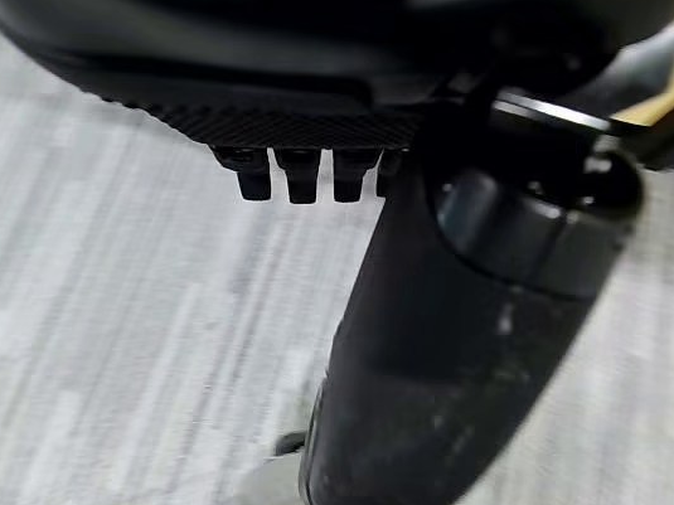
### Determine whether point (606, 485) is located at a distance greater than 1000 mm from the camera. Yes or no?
no

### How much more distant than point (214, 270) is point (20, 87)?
108 mm

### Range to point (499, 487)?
537 mm

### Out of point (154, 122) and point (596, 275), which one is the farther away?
point (154, 122)

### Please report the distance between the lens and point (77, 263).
645 mm

